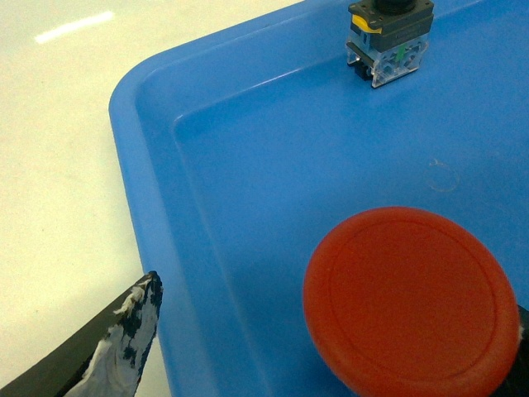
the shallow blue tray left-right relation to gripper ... left
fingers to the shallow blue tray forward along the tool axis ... 10.0 centimeters
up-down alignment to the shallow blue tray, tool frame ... 0.7 centimeters up
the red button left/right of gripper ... right
